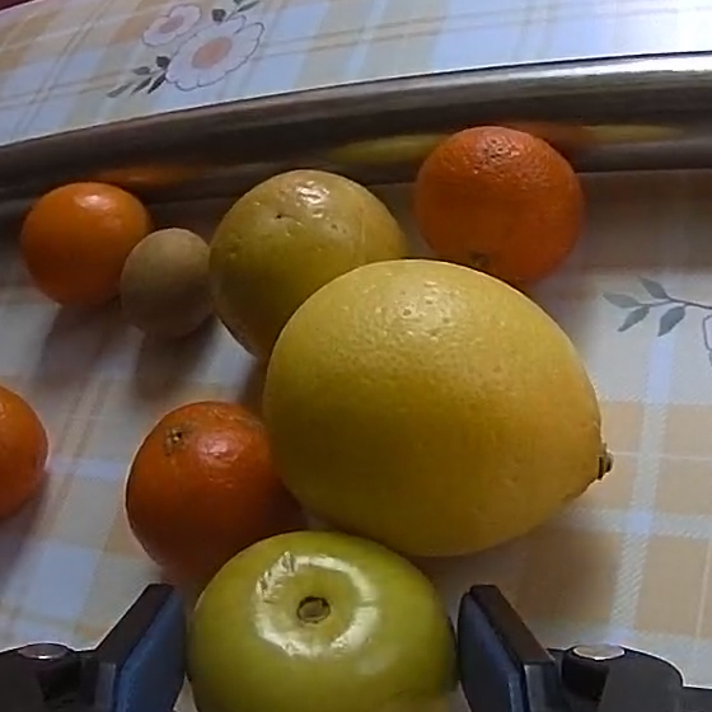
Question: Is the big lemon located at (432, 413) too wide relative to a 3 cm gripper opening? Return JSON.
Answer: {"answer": true}

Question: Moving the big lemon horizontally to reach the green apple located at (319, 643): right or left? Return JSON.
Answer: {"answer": "left"}

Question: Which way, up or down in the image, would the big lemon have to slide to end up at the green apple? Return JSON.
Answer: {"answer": "down"}

